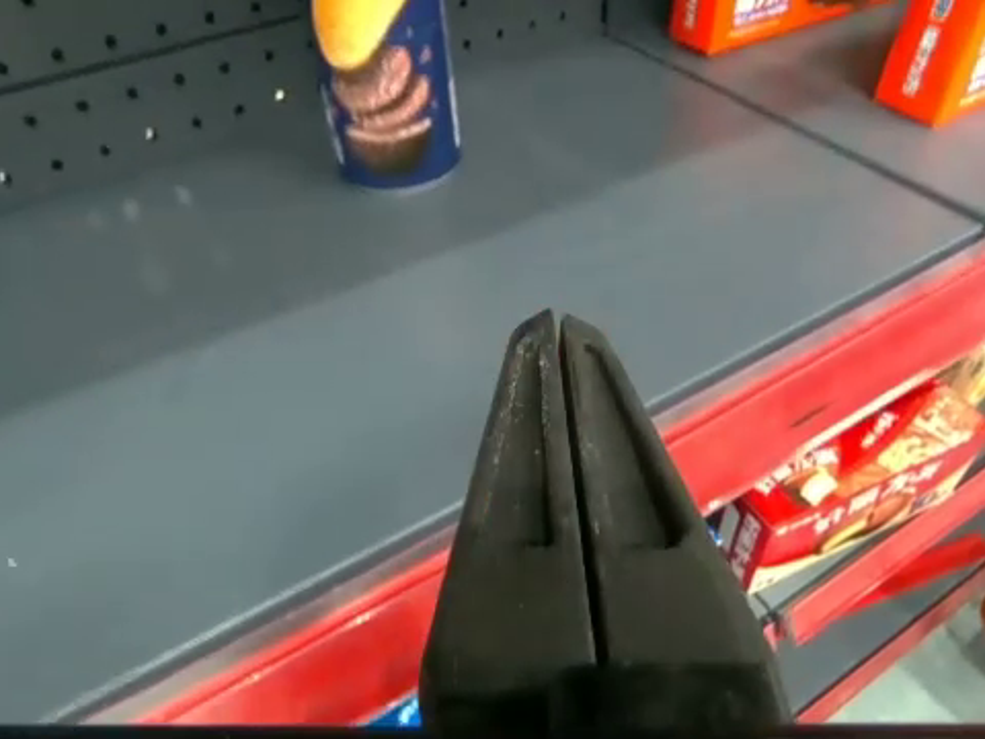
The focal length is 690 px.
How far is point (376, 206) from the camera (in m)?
0.338
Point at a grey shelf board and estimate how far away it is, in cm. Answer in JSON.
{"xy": [169, 362], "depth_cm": 27.0}
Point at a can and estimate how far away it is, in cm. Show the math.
Pixel: (384, 50)
Edges: (323, 98), (452, 85)
Size in pixels = √((452 - 323)² + (98 - 85)²) = 130 px
Physical size ≈ 5.9 cm
Depth = focal length · physical size / size in pixels = 690 · 5.9 / 130 = 31.3 cm
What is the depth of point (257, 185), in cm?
35.7
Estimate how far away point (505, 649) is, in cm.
6.6
